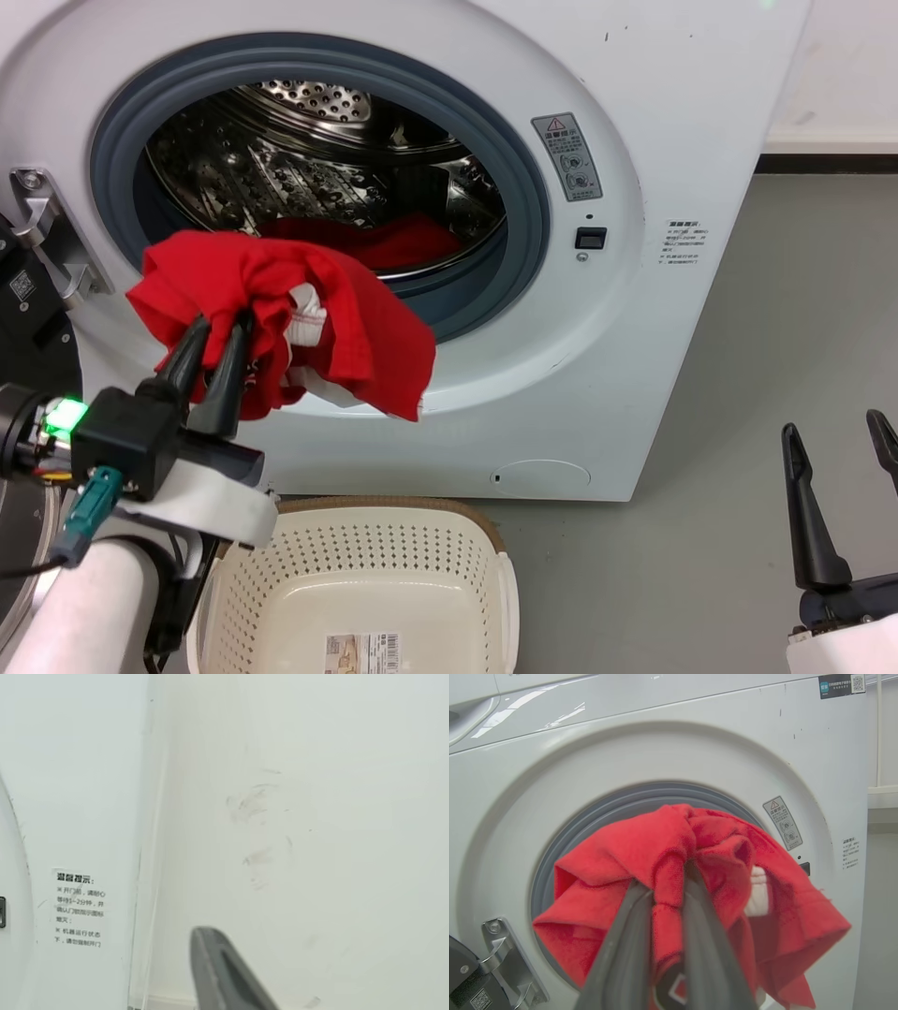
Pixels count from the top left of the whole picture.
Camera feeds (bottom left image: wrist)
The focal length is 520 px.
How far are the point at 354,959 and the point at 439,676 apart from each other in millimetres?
456

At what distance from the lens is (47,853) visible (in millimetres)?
292

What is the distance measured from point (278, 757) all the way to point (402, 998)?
1.586 feet

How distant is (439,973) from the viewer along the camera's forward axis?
0.994 m

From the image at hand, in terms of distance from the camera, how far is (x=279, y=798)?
0.916 meters

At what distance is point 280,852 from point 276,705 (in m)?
0.234

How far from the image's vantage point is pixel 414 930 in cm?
97.5

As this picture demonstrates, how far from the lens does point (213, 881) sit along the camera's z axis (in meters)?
0.946

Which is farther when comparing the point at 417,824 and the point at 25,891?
the point at 417,824

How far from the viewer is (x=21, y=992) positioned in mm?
323

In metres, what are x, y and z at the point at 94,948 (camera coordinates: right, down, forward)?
(-0.078, 0.064, 0.309)

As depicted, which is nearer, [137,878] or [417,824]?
[137,878]

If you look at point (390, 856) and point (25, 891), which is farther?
point (390, 856)

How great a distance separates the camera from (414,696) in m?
0.888

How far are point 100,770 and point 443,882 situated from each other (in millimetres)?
797

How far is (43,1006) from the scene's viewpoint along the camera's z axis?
0.318m

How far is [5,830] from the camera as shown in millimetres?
305

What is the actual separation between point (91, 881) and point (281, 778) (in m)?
0.643

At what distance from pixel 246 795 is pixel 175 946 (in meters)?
0.297

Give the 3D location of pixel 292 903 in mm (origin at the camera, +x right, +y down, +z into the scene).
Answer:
(112, 108, 957)

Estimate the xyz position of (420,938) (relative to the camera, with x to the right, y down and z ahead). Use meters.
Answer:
(0.320, 0.166, 0.978)
